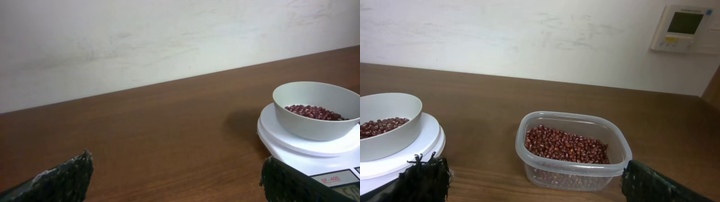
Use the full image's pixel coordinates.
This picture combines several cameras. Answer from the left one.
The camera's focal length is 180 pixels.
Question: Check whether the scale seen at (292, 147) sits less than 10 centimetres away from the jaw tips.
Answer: Nope

